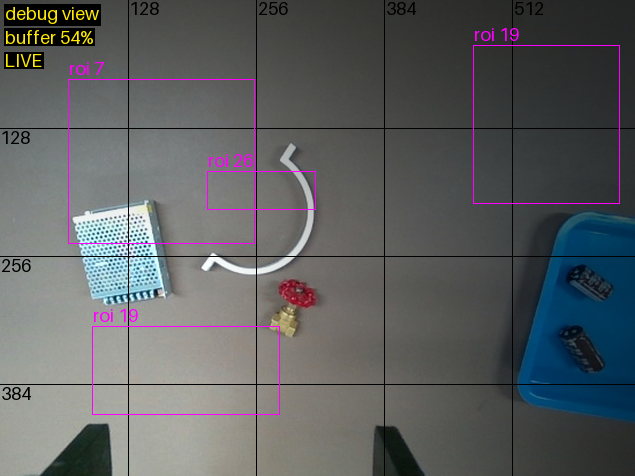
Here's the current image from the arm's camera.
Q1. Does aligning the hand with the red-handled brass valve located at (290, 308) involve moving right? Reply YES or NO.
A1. YES

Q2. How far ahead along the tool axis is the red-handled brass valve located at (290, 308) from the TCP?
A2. ~443 millimetres

